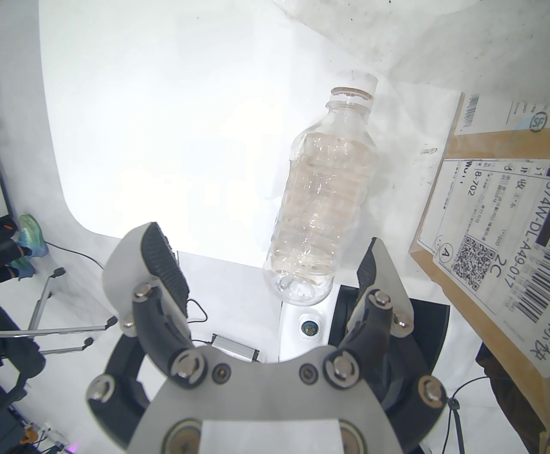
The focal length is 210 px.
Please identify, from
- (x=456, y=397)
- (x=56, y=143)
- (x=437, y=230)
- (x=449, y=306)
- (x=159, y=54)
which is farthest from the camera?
(x=456, y=397)

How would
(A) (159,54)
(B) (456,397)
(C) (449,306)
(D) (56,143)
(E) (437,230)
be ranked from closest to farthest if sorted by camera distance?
(E) (437,230)
(A) (159,54)
(D) (56,143)
(C) (449,306)
(B) (456,397)

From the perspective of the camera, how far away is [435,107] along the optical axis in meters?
0.159

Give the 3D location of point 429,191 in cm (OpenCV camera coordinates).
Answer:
(14.8, -3.4, 18.2)

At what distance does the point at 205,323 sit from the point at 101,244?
29.10 inches

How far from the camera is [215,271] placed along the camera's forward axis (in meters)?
1.046

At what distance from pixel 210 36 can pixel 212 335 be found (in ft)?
4.348

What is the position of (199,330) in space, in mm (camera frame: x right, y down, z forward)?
(-413, 605, 1202)

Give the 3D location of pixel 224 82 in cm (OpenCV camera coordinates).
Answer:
(-4.1, -13.5, 18.6)

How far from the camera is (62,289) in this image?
134.5cm

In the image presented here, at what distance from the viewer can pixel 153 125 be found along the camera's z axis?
0.214m

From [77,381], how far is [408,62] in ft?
9.547

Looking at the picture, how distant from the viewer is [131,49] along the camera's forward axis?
7.50 inches

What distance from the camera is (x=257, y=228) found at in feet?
0.759

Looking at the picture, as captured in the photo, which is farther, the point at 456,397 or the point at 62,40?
the point at 456,397

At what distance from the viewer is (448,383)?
580 millimetres

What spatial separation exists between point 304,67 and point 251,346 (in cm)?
128.9

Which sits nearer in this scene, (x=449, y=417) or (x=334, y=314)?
(x=334, y=314)

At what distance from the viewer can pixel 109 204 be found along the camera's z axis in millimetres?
264

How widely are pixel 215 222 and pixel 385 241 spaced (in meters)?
0.186

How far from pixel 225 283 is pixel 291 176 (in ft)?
3.221

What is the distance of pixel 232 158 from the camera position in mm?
209

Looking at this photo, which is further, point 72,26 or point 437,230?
point 72,26
